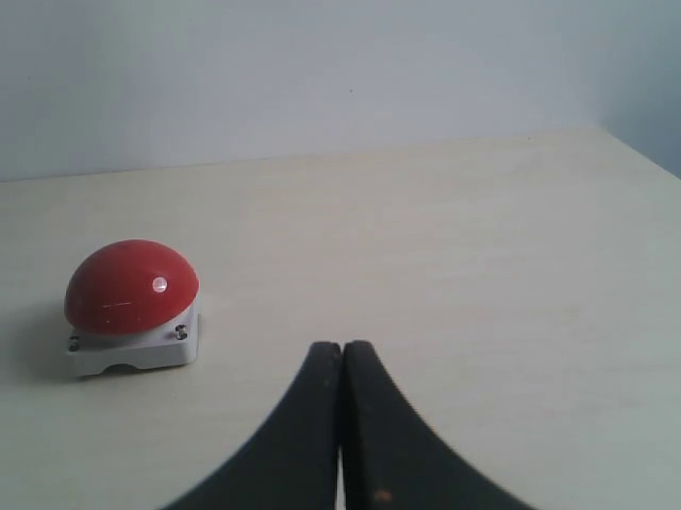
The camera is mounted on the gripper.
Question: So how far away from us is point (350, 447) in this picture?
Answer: 96 millimetres.

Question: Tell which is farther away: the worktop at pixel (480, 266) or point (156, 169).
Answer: My answer is point (156, 169).

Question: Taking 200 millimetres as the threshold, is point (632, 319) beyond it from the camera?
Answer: Yes

